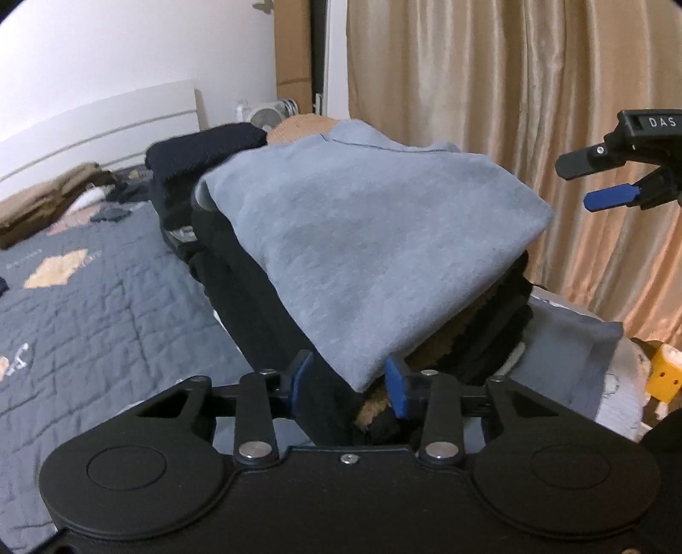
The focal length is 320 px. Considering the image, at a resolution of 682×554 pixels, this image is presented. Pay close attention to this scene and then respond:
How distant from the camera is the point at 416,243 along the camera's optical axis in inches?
8.60

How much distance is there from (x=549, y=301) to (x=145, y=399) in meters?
0.57

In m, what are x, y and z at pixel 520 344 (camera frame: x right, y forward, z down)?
(0.189, 0.316, 0.069)

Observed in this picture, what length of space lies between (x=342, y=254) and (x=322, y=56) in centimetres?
175.3

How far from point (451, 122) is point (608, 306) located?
0.86 meters

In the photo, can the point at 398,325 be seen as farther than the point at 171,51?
No

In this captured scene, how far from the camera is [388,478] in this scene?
53 millimetres

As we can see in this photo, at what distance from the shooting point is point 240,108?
139.4cm

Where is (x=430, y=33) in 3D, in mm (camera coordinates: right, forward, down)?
(300, 897, -933)

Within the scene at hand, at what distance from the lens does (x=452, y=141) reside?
42.56 inches

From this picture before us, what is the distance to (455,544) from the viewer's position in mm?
35

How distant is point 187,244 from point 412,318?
485 mm

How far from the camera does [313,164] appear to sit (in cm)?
26.8

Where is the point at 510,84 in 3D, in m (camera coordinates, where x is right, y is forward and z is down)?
(0.530, 0.811, -0.656)

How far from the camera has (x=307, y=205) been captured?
223 mm

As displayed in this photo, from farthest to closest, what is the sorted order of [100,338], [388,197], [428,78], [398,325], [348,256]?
1. [428,78]
2. [100,338]
3. [388,197]
4. [348,256]
5. [398,325]

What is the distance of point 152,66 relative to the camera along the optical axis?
3.890 feet

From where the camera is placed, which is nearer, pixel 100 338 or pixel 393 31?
pixel 100 338

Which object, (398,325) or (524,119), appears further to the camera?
(524,119)

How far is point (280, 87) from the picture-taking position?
1.63m

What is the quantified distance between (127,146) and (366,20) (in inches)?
52.81

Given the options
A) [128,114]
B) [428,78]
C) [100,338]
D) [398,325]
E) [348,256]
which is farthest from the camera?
[128,114]

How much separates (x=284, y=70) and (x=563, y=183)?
1.59m
